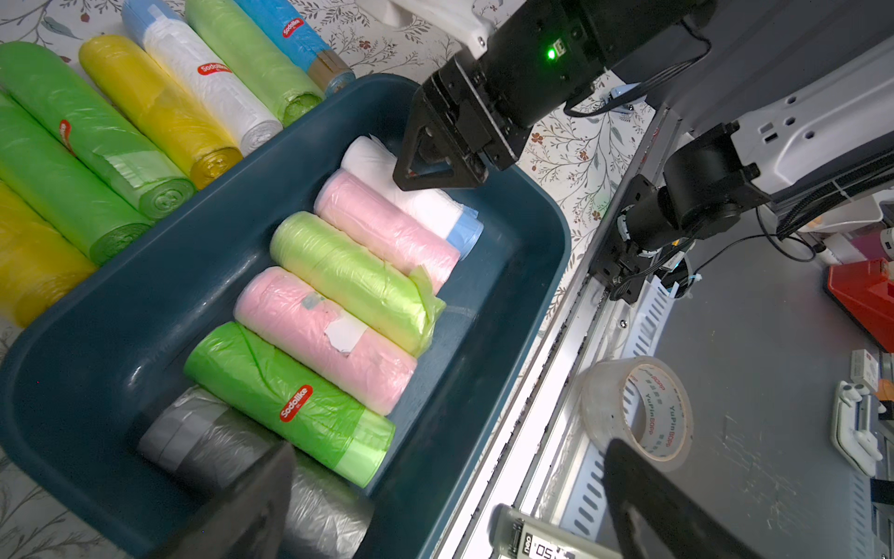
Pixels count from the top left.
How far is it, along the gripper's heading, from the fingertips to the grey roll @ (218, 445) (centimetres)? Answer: Roughly 6.8 centimetres.
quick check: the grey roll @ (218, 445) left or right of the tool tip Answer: Left, no doubt.
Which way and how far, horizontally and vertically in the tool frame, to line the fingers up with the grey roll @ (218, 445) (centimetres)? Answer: Shift 14.2 centimetres left and 8.7 centimetres down.
